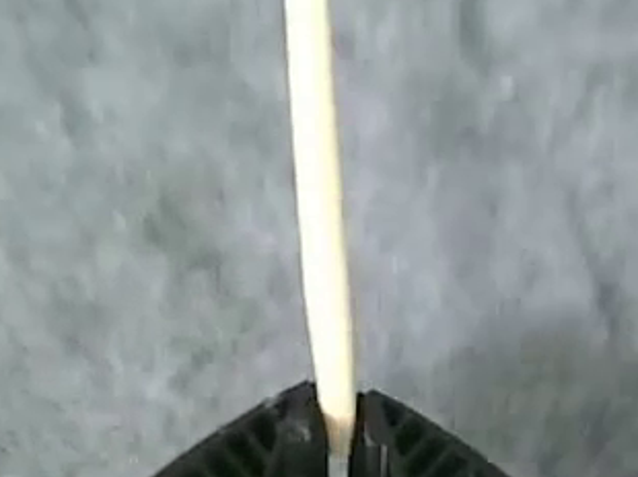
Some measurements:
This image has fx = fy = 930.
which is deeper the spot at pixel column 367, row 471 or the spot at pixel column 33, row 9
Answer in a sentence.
The spot at pixel column 33, row 9 is further.

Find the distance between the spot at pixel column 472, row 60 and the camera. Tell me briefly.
About 17.4 cm.

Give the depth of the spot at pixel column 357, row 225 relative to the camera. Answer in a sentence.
That's 17.8 cm.

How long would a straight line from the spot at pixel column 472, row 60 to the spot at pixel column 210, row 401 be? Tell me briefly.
Somewhere around 8.2 cm.

